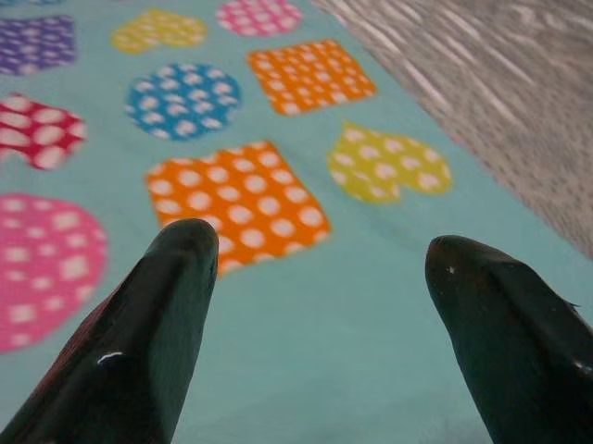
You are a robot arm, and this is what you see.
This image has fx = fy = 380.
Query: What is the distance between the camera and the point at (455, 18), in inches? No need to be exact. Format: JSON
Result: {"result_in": 24}
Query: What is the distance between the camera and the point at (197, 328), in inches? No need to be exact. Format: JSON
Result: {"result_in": 3}
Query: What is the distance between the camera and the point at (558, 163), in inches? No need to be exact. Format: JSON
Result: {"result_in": 16}
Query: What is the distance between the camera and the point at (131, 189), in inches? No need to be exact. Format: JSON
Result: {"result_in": 13}
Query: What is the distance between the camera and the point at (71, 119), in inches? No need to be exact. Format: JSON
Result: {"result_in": 15}
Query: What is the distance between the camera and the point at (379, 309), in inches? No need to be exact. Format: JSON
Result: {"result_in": 11}
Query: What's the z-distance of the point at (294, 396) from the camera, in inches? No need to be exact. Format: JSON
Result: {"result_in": 9}
